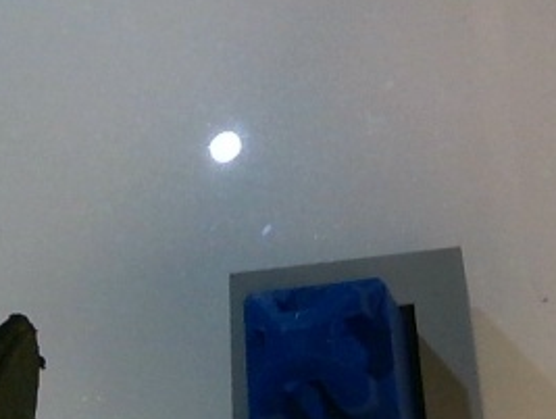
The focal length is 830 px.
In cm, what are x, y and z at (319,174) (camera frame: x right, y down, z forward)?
(2.1, -1.8, 40.7)

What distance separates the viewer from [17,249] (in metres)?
0.43

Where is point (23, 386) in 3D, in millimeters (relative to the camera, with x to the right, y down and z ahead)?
(-29, 20, 98)

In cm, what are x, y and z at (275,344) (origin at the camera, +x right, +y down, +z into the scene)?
(0.0, 3.6, 22.4)

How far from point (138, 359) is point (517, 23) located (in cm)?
24.6

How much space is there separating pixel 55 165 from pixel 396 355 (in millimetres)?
269

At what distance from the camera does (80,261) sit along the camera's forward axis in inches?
16.56

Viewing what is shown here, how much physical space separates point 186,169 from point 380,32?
122 mm

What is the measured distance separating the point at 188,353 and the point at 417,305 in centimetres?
13.8

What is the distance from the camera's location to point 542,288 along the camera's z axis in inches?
14.20

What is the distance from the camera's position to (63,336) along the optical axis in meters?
0.41

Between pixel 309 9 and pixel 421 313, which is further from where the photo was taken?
pixel 309 9

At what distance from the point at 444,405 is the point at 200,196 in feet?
0.60

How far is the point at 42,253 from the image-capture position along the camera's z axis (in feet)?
1.40

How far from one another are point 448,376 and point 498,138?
0.15m

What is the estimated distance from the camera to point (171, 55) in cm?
45.1

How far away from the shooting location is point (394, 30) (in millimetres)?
422

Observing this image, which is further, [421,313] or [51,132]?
[51,132]

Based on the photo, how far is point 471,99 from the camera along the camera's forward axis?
0.40m

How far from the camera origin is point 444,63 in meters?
0.41
